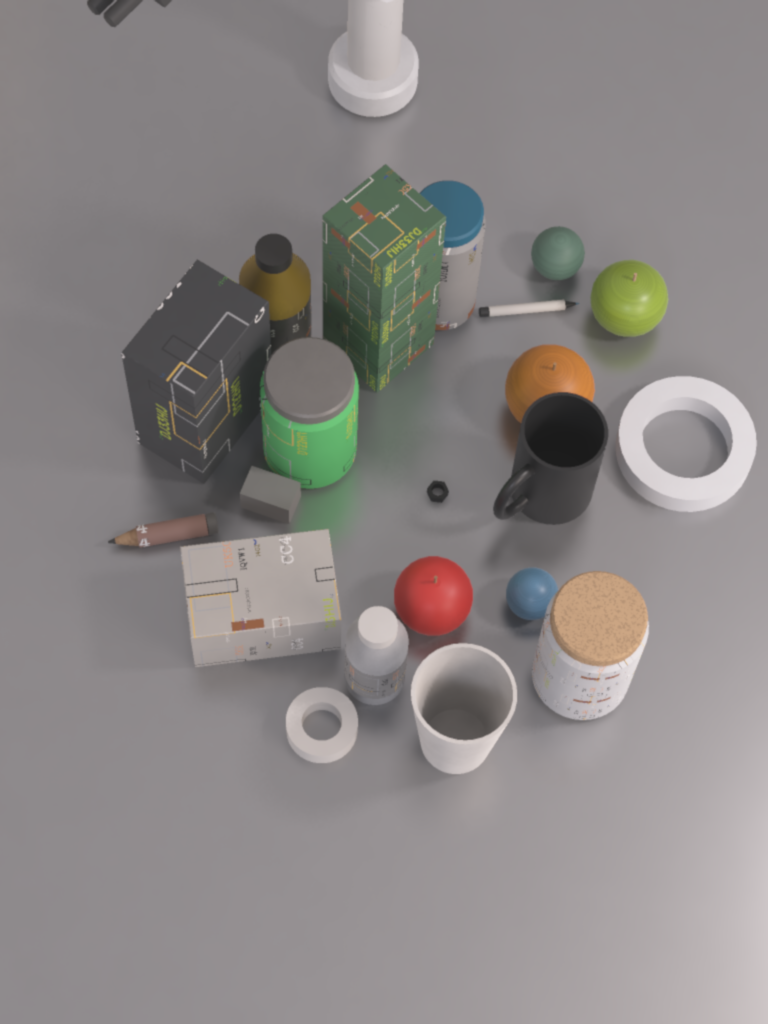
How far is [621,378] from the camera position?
1828 millimetres

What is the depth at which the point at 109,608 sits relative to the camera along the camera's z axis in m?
1.729

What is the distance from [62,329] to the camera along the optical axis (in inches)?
72.17

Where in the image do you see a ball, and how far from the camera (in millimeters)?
(530, 593), 1700 millimeters

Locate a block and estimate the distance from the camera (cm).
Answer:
(270, 494), 174.4 cm

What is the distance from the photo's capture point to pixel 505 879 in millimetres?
1646

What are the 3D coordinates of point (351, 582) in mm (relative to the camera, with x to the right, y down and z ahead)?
(-27, 58, 1744)

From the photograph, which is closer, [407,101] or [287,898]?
[287,898]

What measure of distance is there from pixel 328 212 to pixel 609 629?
38.9 centimetres

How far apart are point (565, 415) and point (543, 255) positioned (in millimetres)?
174

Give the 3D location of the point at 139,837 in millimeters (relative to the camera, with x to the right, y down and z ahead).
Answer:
(-191, 254, 1652)

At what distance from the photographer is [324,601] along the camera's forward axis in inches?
65.49

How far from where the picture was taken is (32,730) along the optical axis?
1.685 meters

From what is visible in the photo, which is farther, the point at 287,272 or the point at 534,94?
the point at 534,94

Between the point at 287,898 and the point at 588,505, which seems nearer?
the point at 287,898

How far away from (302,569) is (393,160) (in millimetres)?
440

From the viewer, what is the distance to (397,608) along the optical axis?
1.699 metres

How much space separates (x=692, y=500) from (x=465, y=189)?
318 millimetres

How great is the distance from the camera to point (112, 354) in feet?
5.986
